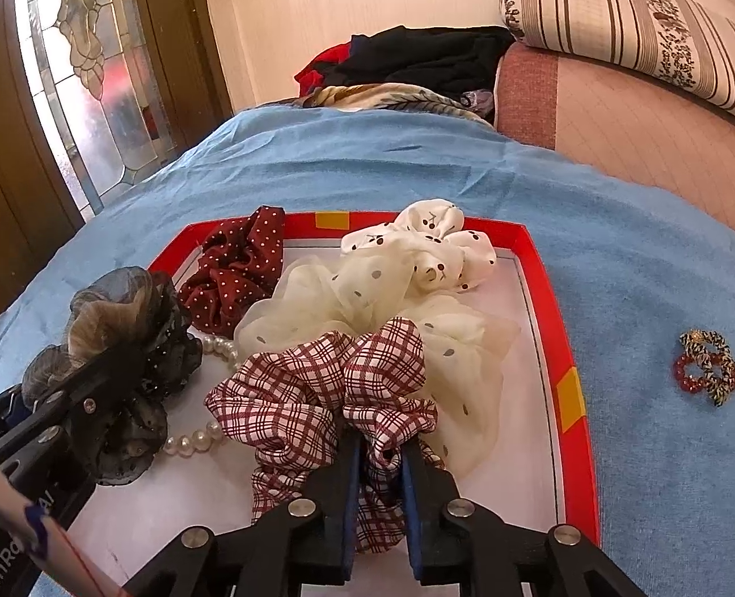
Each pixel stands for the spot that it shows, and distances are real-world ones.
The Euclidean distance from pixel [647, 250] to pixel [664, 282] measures 4 cm.
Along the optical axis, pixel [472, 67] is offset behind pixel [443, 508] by 46 cm.
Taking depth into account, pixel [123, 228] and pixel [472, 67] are 63 cm apart.
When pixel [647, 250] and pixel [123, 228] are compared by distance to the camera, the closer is pixel [647, 250].
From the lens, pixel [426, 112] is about 52 cm away.
